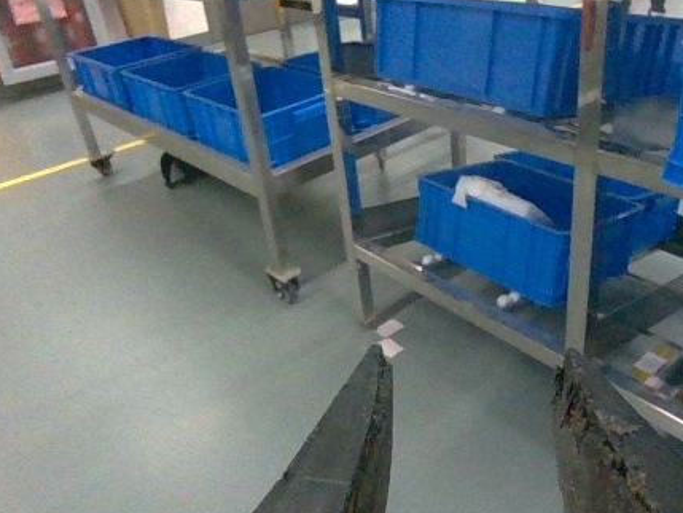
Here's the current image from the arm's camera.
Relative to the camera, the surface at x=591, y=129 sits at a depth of 89 cm.
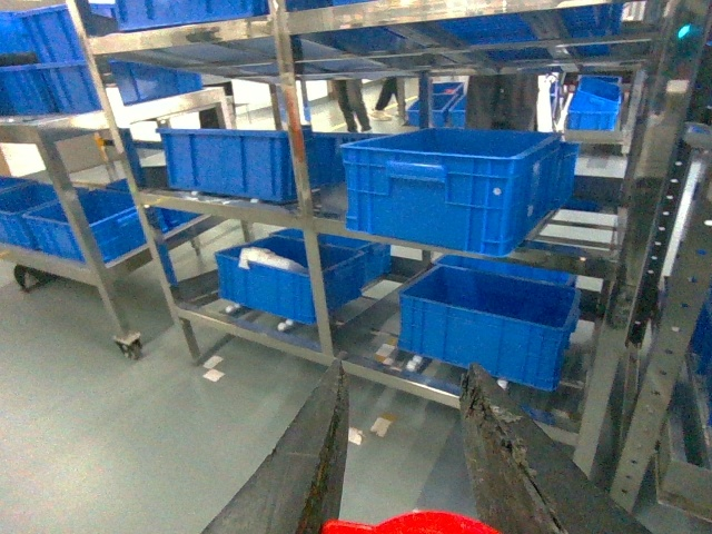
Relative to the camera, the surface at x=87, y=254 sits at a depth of 150 cm.
